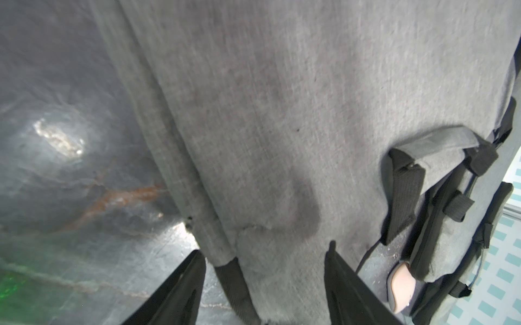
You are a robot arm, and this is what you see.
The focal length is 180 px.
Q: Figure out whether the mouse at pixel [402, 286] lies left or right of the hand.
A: Right
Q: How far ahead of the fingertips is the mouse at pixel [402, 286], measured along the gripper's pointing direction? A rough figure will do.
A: ~12 centimeters
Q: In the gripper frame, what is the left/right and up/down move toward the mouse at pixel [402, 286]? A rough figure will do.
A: Right 23 centimeters / down 23 centimeters
